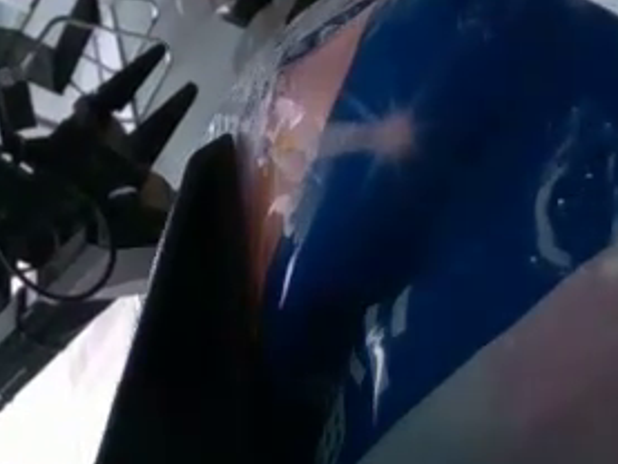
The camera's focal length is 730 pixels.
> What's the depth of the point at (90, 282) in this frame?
60.2 cm
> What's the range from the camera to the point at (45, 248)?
58.5 cm
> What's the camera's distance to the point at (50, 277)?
59.4 cm
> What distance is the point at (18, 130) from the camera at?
56.9 cm
